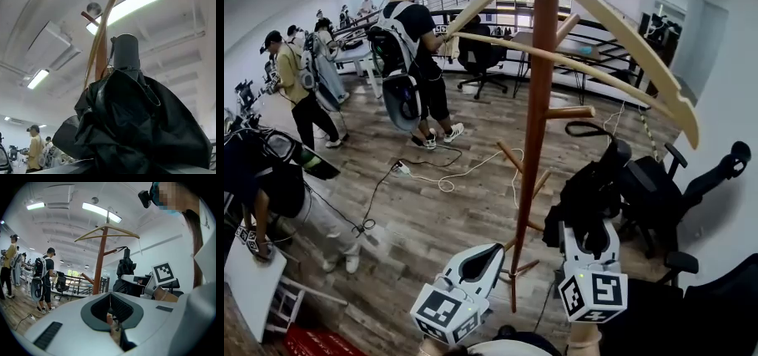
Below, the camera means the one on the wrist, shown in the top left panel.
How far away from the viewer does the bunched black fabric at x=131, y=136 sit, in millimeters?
It's about 87 millimeters away.

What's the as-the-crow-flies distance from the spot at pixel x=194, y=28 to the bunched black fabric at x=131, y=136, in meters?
Close to 2.926 meters.

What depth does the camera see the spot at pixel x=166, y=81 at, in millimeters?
That's 3940 millimeters.

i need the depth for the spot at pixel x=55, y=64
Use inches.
That's 92.7 inches.

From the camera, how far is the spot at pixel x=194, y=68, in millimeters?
I'd say 3143 millimeters.

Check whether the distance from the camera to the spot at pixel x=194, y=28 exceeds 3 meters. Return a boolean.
False

